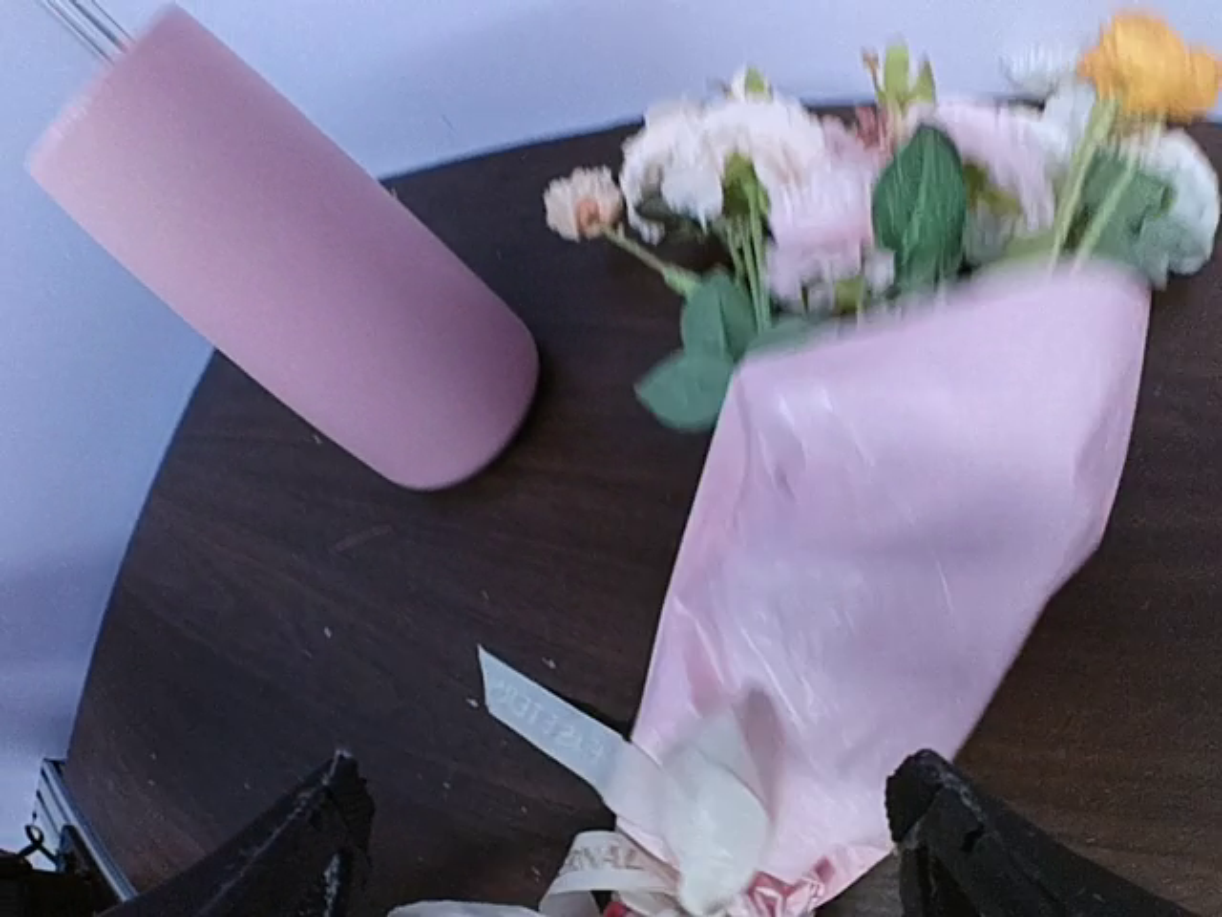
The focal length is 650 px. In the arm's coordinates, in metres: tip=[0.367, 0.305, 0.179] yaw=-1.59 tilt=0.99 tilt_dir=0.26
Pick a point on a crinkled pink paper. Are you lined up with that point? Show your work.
Crinkled pink paper: pixel (909, 478)
Going straight down, the gripper lands at: (764, 790)
Error right in the picture ≈ 0.055 m
Error up in the picture ≈ 0.074 m
Picture right, in the arm's axes = (cos(yaw), sin(yaw)) = (cos(-1.59), sin(-1.59)) = (-0.019, -1.000)
Picture up, in the arm's axes = (-sin(yaw), cos(yaw)) = (1.000, -0.019)
Move = error right × picture right + error up × picture up = 0.055 × (-0.019, -1.000) + 0.074 × (1.000, -0.019) = (0.073, -0.056) m
Target = tip + move = (0.367, 0.305) + (0.073, -0.056) = (0.440, 0.249) m
Length of the move = √(0.073² + (-0.056)²) = 0.092 m
Lined up (within 0.02 m)? 0.092 ≥ 0.02, so no
